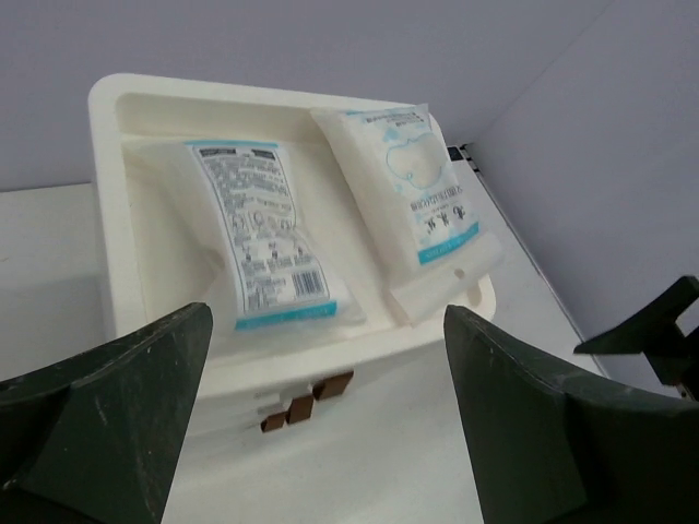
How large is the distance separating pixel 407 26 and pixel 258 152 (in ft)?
1.169

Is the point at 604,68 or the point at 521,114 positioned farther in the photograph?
the point at 521,114

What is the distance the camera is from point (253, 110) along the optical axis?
293mm

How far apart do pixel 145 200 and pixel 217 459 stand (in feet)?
0.955

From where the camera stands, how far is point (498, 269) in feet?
2.466

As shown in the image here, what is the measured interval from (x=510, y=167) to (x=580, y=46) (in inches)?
9.19

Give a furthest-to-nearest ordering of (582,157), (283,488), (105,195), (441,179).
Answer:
1. (582,157)
2. (283,488)
3. (441,179)
4. (105,195)

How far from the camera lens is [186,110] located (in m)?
0.271

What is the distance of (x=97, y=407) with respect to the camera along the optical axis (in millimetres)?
83

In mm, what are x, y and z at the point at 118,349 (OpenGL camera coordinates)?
(-52, -19, -99)

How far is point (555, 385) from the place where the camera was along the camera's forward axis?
3.05 inches

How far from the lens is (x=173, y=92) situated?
25.9 cm

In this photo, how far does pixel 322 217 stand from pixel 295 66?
0.263 meters

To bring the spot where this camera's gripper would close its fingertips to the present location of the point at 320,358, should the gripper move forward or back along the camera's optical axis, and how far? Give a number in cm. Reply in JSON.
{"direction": "forward", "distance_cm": 11.1}

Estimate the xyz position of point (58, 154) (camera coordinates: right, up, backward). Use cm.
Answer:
(-30.1, 11.9, -45.1)

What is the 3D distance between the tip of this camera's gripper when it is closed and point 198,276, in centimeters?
13.3

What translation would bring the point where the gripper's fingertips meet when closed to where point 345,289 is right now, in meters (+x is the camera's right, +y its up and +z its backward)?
(0.008, 0.003, -0.103)

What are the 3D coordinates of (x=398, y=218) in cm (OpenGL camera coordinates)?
(3.9, 3.3, -29.8)

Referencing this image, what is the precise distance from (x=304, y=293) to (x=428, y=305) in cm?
11.3

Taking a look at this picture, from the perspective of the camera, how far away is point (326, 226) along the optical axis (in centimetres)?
31.3

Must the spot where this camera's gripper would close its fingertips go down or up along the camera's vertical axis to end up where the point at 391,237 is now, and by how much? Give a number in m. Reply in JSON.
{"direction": "up", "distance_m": 0.037}

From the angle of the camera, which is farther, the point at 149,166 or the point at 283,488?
the point at 283,488

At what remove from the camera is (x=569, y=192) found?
0.776 m

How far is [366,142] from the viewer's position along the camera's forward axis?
0.302m

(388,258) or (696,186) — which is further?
(696,186)

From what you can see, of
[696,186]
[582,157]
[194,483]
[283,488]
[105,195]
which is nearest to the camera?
[105,195]

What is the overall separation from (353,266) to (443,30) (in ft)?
1.335
